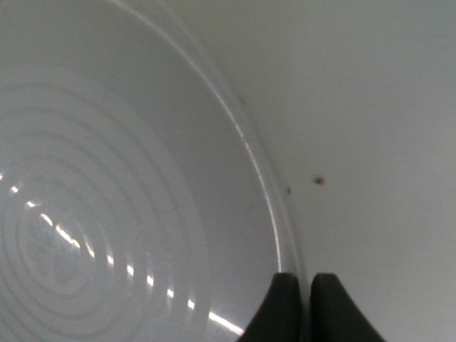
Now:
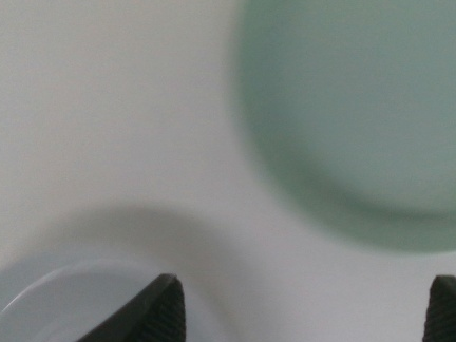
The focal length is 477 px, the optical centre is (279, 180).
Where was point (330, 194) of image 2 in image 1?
out of view
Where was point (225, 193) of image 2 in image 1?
out of view
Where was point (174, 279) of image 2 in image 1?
on the gripper
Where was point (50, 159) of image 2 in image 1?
out of view
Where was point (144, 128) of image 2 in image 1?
out of view
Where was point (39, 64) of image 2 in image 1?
out of view
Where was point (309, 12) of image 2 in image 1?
out of view
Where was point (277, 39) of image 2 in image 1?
out of view
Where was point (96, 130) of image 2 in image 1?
out of view
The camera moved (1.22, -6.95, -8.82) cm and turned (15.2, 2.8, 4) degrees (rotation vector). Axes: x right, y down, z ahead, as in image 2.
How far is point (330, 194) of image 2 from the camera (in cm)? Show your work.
In image 1: out of view, so can't triangulate
Depth by eye ≈ 25.0 cm
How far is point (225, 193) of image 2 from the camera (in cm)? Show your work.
In image 1: out of view, so can't triangulate
Depth by eye ≈ 26.0 cm
